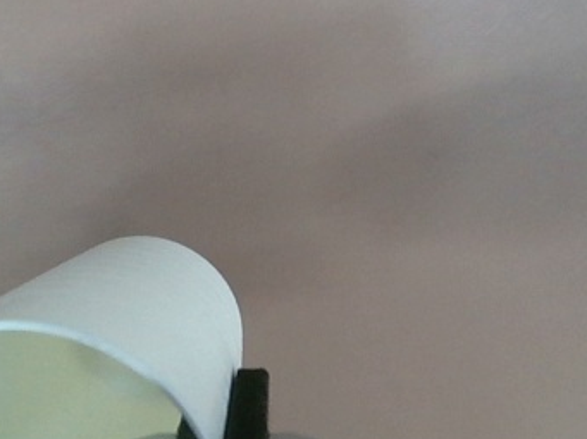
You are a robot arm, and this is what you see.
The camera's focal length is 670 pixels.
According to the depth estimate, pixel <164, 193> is 31.6 cm from the camera.
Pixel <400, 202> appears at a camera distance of 30.8 cm.
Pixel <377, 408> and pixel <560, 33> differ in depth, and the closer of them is pixel <560, 33>.
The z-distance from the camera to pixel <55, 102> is 30.6 cm.
